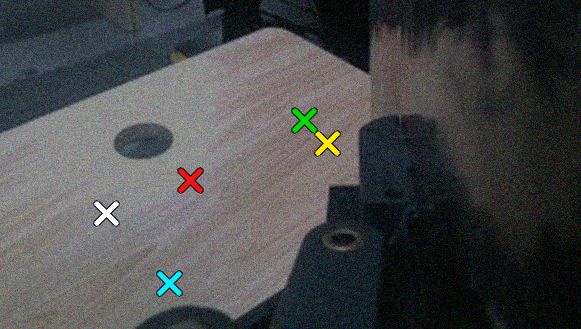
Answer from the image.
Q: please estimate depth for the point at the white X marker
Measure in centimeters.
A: ~41.0 centimetres
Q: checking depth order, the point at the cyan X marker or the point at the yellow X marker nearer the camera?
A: the point at the cyan X marker
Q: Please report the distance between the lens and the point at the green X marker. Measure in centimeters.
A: ~50.9 centimetres
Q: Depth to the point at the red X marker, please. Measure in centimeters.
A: ~43.8 centimetres
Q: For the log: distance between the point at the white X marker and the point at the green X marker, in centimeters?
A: ~20.0 centimetres
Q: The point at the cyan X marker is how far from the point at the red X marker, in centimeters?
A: ~9.9 centimetres
